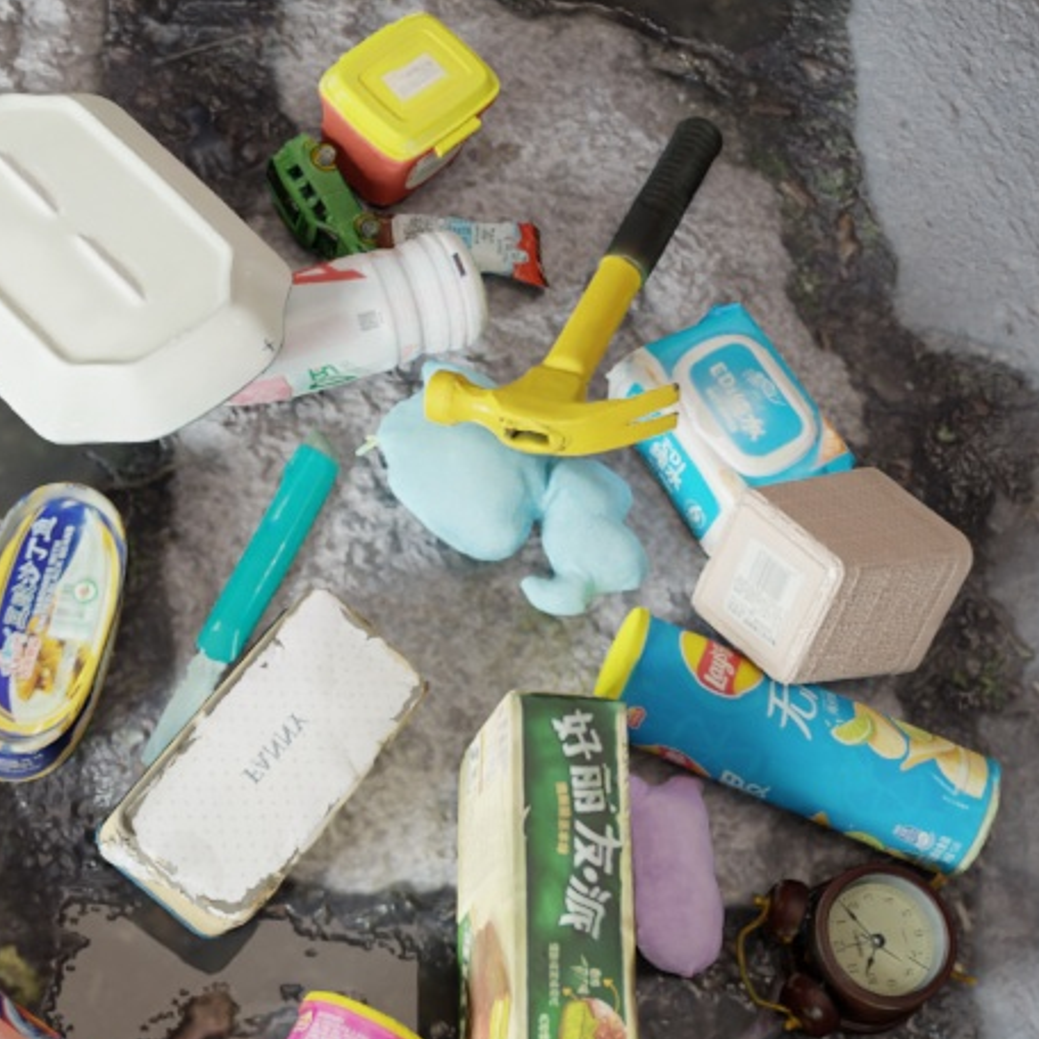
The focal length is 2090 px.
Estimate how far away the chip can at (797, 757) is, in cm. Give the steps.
Edge pixels: (602, 659), (992, 826)
True span across the line of sight ≈ 22.4 cm
Span in pixels = √((992 − 602)² + (826 − 659)²) = 424 px
Distance = focal length × true span / span in pixels = 2090 × 22.4 / 424 = 110.4 cm
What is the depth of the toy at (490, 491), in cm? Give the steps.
Edge pixels: (389, 408), (641, 586)
True span across the line of sight ≈ 16.8 cm
Span in pixels = √((641 − 389)² + (586 − 408)²) = 309 px
Distance = focal length × true span / span in pixels = 2090 × 16.8 / 309 = 113.6 cm
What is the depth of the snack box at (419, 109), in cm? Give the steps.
Edge pixels: (345, 177), (484, 61)
True span across the line of sight ≈ 10.5 cm
Span in pixels = √((484 − 345)² + (177 − 61)²) = 181 px
Distance = focal length × true span / span in pixels = 2090 × 10.5 / 181 = 121.2 cm
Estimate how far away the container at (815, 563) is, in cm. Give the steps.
Edge pixels: (700, 575), (968, 575)
True span across the line of sight ≈ 14.2 cm
Span in pixels = 968 − 700 = 268 px
Distance = focal length × true span / span in pixels = 2090 × 14.2 / 268 = 110.7 cm
